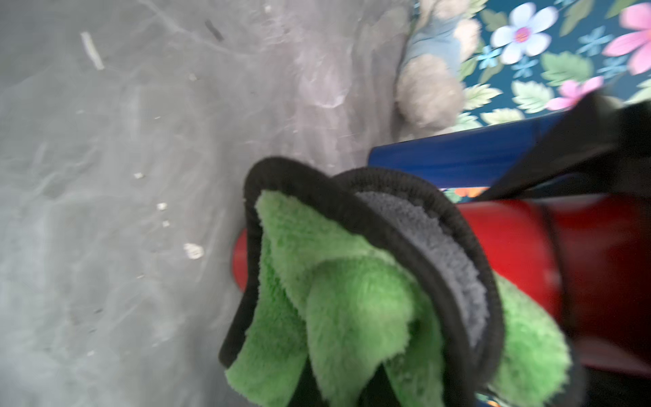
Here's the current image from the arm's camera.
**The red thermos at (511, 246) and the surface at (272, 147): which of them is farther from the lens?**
the surface at (272, 147)

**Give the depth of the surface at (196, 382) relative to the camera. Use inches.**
6.5 inches

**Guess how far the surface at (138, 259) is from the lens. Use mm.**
143 millimeters

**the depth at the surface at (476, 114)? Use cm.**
48.0 centimeters

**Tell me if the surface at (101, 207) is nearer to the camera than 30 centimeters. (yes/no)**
yes

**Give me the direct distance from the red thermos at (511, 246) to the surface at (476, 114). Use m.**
0.491 meters

